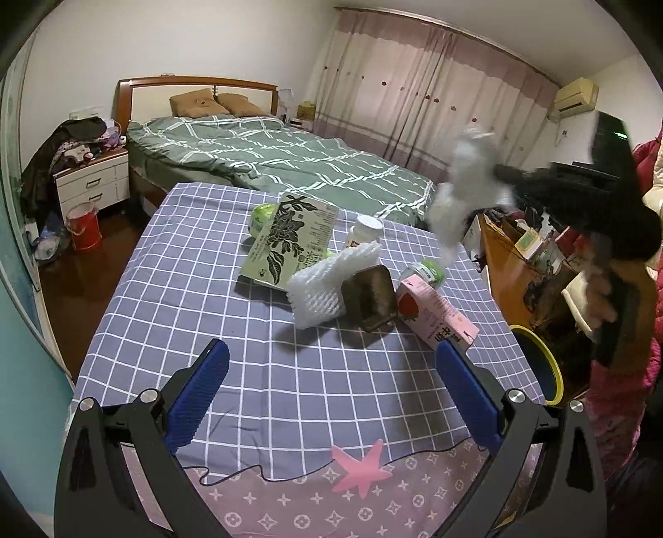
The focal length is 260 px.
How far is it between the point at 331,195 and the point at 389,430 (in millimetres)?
986

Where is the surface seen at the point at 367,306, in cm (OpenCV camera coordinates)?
(4.6, 3.9, 29.7)

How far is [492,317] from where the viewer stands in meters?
0.406

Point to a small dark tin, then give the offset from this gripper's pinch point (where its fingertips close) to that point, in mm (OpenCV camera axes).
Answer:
(369, 298), offset (48, -4, 168)

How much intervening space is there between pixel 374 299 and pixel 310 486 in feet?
0.712

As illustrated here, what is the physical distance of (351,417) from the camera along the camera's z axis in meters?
0.210

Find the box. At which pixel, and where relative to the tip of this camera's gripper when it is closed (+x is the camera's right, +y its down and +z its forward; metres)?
(290, 238), offset (-0.045, -0.075, 0.167)

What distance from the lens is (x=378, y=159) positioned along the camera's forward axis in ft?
7.040

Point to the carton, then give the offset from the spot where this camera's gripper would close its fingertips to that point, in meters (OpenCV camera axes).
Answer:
[438, 312], offset (0.133, 0.014, 0.158)

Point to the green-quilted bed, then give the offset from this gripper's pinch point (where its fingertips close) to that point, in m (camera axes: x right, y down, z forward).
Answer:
(290, 157), offset (-0.231, -0.741, 1.306)

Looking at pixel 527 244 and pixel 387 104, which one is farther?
pixel 387 104

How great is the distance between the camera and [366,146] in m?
2.943

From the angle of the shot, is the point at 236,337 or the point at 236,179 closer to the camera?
the point at 236,337

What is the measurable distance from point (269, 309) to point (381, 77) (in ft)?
11.026

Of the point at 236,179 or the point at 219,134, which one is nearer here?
the point at 236,179

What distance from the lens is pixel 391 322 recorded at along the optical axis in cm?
32.7

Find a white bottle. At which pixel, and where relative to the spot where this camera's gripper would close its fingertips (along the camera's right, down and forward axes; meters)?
(365,229), offset (0.050, -0.093, 0.209)

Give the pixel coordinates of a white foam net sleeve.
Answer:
[327, 285]

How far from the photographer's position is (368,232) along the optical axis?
1.114 feet

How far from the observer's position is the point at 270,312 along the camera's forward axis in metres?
0.283

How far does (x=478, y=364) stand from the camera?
0.300 m

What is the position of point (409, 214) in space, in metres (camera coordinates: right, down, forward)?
(0.388, -0.281, 1.165)

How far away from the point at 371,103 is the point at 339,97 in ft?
1.496
